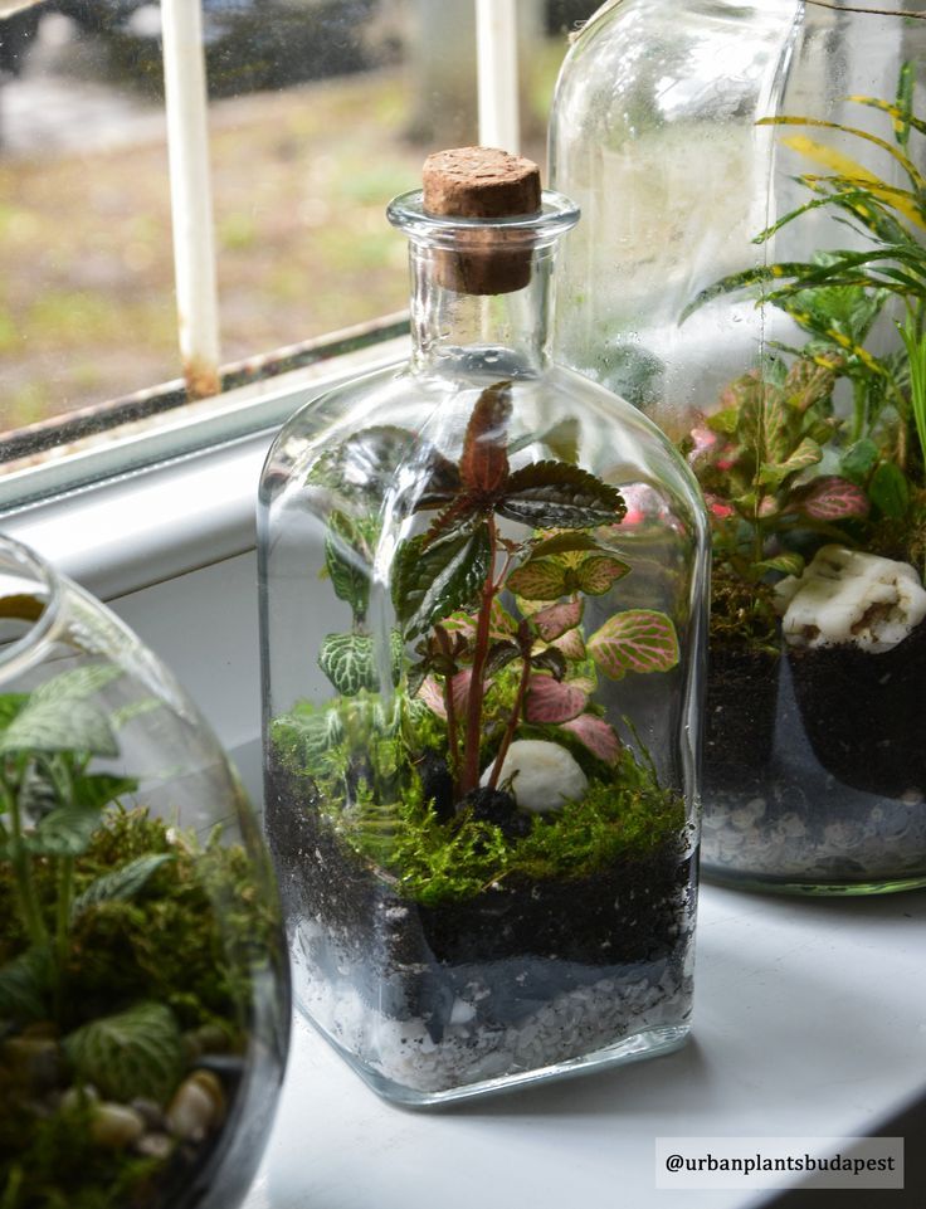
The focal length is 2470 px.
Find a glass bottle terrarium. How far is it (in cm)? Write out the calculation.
Position in the image: (485, 677)
Endpoints: (469, 149), (492, 1085)
Size in the image = sqrt((492 - 469)**2 + (1085 - 149)**2) = 936 px
Physical size ~ 26.2 cm
Distance = focal length * physical size / size in the image = 2470 * 26.2 / 936 = 69.1 cm
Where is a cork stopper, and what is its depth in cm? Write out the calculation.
Position in the image: (488, 201)
Endpoints: (474, 147), (492, 293)
Size in the image = sqrt((492 - 474)**2 + (293 - 147)**2) = 147 px
Physical size ~ 4.0 cm
Distance = focal length * physical size / size in the image = 2470 * 4.0 / 147 = 67.2 cm
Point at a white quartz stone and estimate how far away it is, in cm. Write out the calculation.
Position in the image: (540, 775)
Endpoints: (490, 765), (586, 788)
Size in the image = sqrt((586 - 490)**2 + (788 - 765)**2) = 99 px
Physical size ~ 2.8 cm
Distance = focal length * physical size / size in the image = 2470 * 2.8 / 99 = 69.9 cm
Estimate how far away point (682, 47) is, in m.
0.772
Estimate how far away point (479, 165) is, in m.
0.671
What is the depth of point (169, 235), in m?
0.875
